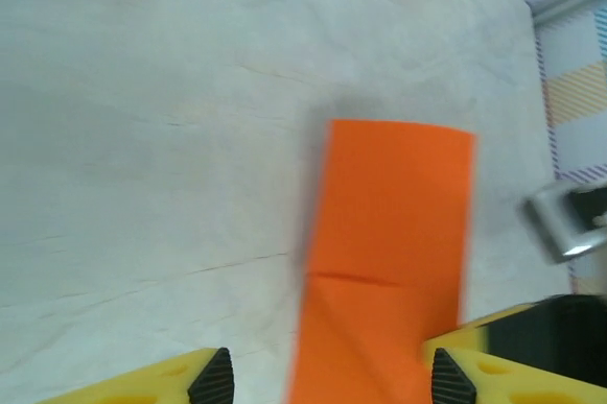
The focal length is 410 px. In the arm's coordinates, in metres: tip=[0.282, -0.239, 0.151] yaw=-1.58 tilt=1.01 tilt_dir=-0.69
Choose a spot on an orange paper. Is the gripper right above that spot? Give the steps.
Orange paper: at (387, 257)
Spot straight below the gripper: (121, 348)
Offset right in the picture ≈ 0.127 m
Offset up in the picture ≈ 0.048 m
Picture right, in the arm's axes = (cos(yaw), sin(yaw)) = (cos(-1.58), sin(-1.58)) = (-0.009, -1.000)
Picture up, in the arm's axes = (-sin(yaw), cos(yaw)) = (1.000, -0.009)
Move = offset right × picture right + offset up × picture up = 0.127 × (-0.009, -1.000) + 0.048 × (1.000, -0.009) = (0.047, -0.127) m
Target = tip + move = (0.282, -0.239) + (0.047, -0.127) = (0.329, -0.366) m
Distance to move = √(0.047² + (-0.127)²) = 0.135 m
Lined up (within 0.02 m)? 0.135 ≥ 0.02, so no
